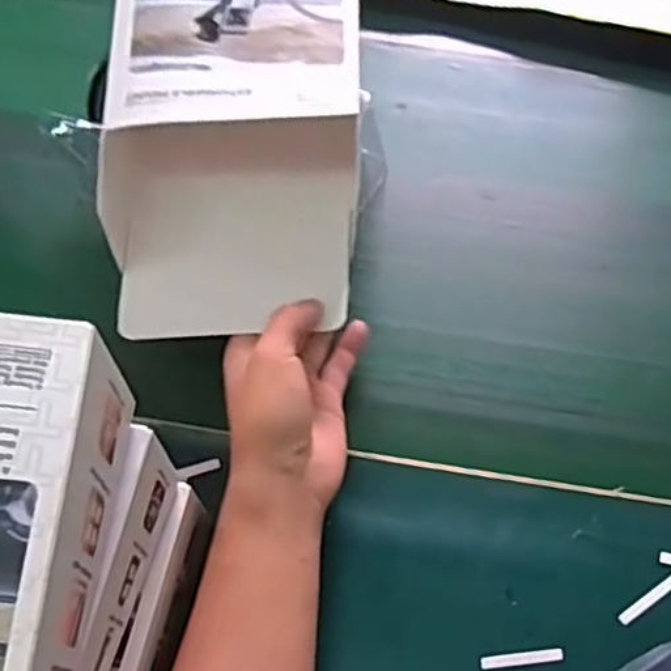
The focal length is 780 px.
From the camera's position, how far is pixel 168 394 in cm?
72.0

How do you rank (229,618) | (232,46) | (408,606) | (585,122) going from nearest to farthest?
(229,618), (408,606), (232,46), (585,122)

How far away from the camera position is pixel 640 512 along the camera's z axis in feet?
1.43

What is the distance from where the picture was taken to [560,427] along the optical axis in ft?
1.60

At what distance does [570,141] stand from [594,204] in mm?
56

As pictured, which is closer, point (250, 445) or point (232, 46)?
point (250, 445)

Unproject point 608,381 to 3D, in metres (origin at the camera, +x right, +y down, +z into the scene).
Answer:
(0.177, 0.029, 0.486)

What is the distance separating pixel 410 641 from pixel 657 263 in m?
0.32

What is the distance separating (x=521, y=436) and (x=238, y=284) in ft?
0.64

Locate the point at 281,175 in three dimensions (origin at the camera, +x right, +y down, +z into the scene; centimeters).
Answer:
(-2.4, -8.1, 45.5)

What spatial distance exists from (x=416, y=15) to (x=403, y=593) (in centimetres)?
47.3

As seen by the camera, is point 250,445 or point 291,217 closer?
point 250,445

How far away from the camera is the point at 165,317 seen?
1.567 feet

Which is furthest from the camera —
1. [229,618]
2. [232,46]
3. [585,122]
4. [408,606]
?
[585,122]

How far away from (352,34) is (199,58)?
0.273 ft

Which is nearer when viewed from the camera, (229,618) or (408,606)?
(229,618)

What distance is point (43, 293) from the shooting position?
656 millimetres

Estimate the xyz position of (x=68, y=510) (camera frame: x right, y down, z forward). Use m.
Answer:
(-0.082, 0.057, 0.257)

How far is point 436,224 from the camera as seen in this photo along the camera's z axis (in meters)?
0.57

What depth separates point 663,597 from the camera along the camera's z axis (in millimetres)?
404

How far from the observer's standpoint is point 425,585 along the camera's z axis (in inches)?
16.86

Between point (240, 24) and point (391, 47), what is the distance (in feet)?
0.66

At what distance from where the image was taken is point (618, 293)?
532 mm
